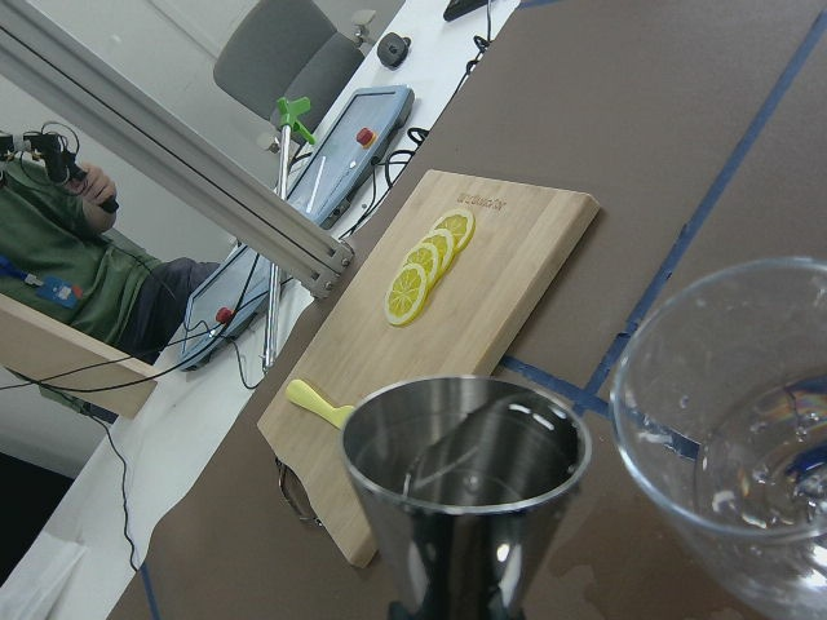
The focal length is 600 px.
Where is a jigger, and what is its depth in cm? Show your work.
Pixel: (463, 535)
Endpoints: (359, 497), (569, 497)
Size in the image = 569 - 359 = 210 px
Physical size ~ 5.3 cm
Distance from the camera = focal length * physical size / size in the image = 600 * 5.3 / 210 = 15.1 cm
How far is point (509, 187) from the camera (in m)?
0.53
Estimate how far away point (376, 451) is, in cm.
18.2
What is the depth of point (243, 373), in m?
0.98
